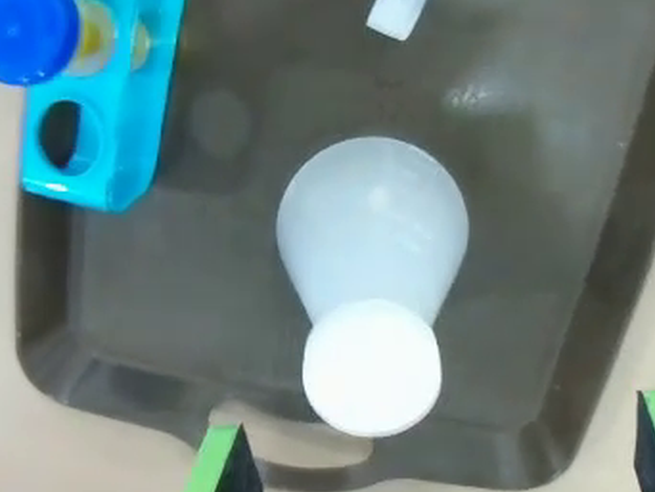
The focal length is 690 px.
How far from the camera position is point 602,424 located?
0.356m

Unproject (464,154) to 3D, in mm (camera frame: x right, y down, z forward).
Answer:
(61, -41, 304)

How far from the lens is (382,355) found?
18.4 centimetres

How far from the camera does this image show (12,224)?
334 millimetres

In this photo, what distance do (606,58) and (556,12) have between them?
0.101 feet

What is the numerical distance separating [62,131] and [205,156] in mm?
71

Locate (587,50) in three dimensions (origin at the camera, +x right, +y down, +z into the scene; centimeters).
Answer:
(11.3, -8.6, 28.3)

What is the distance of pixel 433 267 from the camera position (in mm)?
235

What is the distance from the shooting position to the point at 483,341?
0.336 m

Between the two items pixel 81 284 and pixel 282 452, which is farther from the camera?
pixel 282 452

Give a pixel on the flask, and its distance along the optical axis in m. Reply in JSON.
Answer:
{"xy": [374, 282], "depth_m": 0.199}

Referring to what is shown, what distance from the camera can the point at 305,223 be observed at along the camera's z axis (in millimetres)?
255

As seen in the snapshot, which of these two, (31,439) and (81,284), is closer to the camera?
(81,284)

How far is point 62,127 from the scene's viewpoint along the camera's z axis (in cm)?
26.0

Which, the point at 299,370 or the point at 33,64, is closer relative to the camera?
the point at 33,64

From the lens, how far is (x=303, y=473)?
0.336 meters

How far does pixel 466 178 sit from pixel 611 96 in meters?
0.077

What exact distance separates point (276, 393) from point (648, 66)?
242 mm
